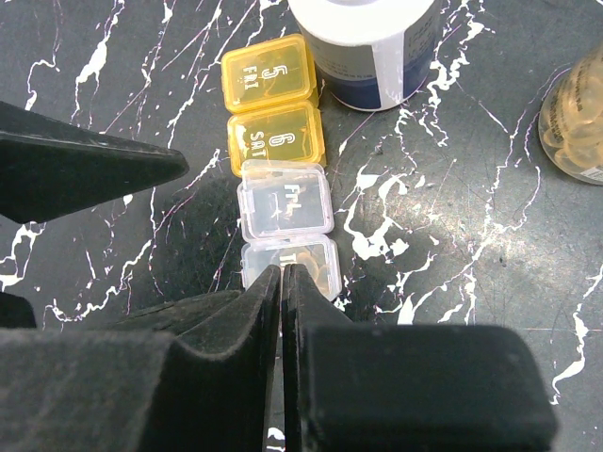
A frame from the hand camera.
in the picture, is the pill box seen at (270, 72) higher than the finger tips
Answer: yes
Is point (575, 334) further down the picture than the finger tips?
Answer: yes
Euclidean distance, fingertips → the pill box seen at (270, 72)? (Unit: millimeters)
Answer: around 85 millimeters
